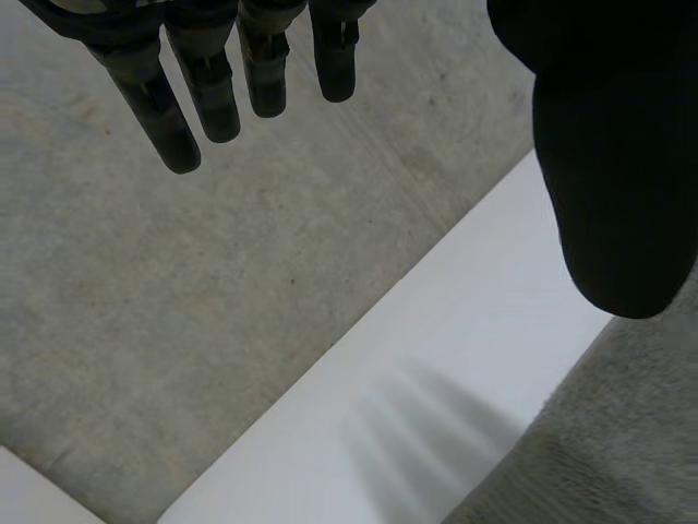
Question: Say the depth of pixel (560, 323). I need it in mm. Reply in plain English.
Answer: Looking through the camera, pixel (560, 323) is about 292 mm away.

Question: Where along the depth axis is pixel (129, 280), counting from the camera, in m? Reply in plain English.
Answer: The distance between the lens and pixel (129, 280) is 0.505 m.

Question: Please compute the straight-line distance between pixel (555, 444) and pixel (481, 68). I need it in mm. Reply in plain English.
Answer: The direct distance between pixel (555, 444) and pixel (481, 68) works out to 546 mm.

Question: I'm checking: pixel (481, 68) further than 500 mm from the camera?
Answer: yes

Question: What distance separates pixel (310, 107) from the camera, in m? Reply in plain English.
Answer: The estimated depth of pixel (310, 107) from the camera is 0.548 m.

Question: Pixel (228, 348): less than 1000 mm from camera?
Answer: yes

